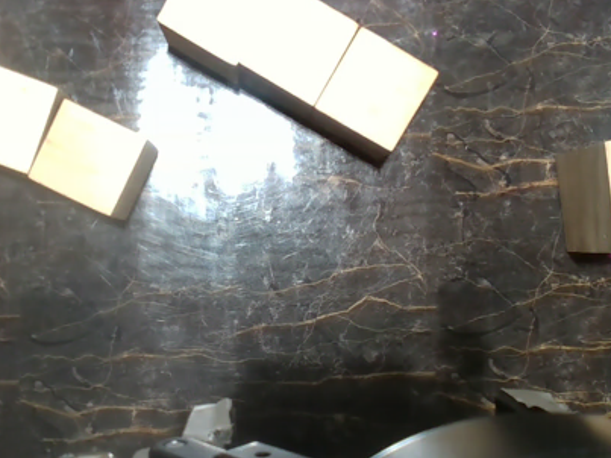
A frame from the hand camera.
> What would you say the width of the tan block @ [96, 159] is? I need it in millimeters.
It's about 63 mm across.
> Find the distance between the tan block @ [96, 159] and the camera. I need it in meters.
It's about 0.377 m away.
